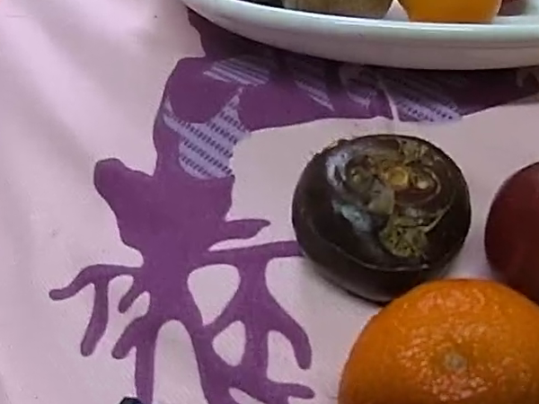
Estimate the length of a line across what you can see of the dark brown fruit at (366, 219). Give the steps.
Actual size ≈ 4.4 cm
Opposite edges: (303, 252), (460, 171)
Apparent size = √((460 − 303)² + (252 − 171)²) = 177 px
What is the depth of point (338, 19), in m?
0.154
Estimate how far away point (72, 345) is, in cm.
13.3
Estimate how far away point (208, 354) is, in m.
0.130
